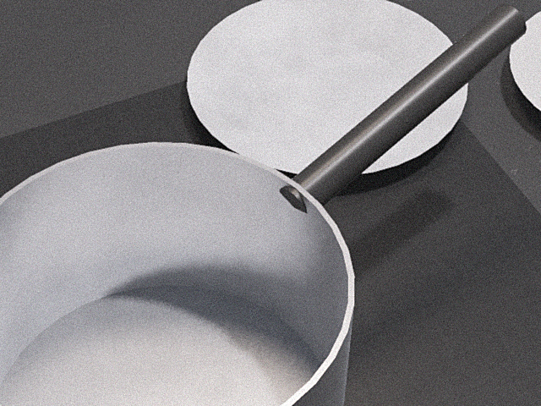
Question: depth of the plate at pixel (313, 78)
Answer: The plate at pixel (313, 78) has a depth from the camera of 97.2 centimeters.

Question: Pixel (0, 27) and the plate at pixel (313, 78): distance?
Answer: The estimated distance from the plate at pixel (313, 78) to pixel (0, 27) is 23.0 centimeters.

Question: Pixel (510, 266) is how far from the camera?
Answer: Relative to the camera, pixel (510, 266) sits at a depth of 85.8 centimeters.

Question: Measure how much further back pixel (0, 27) is relative to pixel (288, 194).
Answer: How much farther pixel (0, 27) is than pixel (288, 194) from the camera: 27.1 centimeters.

Question: Depth reading at pixel (139, 253)?
Answer: Pixel (139, 253) lies at roughly 82.2 centimeters from the camera.

Question: Is pixel (158, 135) or is pixel (140, 150) the farther one from the camera?
Answer: In this photo, of pixel (158, 135) and pixel (140, 150), the more distant one is pixel (158, 135).

Question: How far back from the lens is pixel (368, 289)?
Answer: Relative to the camera, pixel (368, 289) sits at a depth of 84.6 centimeters.

